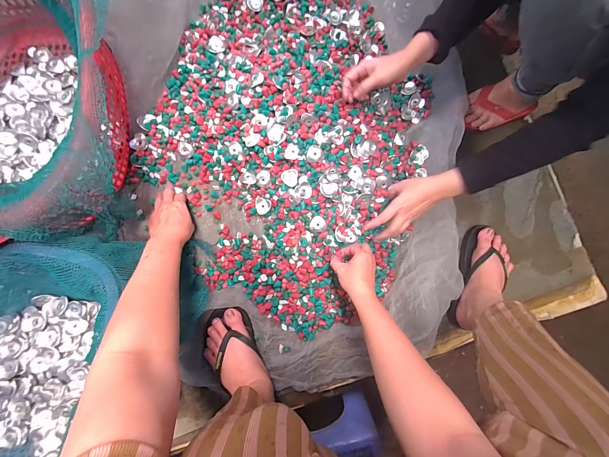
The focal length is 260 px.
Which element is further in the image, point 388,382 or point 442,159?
point 442,159

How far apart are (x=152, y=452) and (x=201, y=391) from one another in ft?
1.180

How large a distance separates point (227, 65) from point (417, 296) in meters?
0.606

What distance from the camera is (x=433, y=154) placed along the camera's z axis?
0.604 m

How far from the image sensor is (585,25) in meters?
0.326

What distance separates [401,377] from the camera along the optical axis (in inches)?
13.01

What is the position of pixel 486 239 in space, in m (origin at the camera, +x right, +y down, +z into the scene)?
(0.398, 0.025, 0.569)

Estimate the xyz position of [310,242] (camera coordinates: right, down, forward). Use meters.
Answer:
(0.012, 0.028, 0.543)

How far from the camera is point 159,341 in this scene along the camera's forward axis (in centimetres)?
29.7

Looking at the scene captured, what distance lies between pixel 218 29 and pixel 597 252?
123.0 cm

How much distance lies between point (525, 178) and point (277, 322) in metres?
0.669

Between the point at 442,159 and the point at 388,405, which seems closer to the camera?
the point at 388,405

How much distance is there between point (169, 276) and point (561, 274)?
0.823m

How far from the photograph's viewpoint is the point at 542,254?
0.603 m

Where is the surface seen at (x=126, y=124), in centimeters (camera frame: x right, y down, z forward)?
(-36.6, -21.3, 53.5)

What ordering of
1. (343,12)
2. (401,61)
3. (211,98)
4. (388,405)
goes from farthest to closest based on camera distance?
(343,12)
(211,98)
(401,61)
(388,405)

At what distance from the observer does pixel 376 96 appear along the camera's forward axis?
1.905ft

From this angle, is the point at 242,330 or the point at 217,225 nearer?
the point at 242,330

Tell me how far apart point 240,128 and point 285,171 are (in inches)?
5.00

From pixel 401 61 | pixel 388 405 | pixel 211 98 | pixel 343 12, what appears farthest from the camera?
pixel 343 12

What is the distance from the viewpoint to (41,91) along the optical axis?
0.536 meters

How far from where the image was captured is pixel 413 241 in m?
0.561

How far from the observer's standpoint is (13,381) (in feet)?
1.523
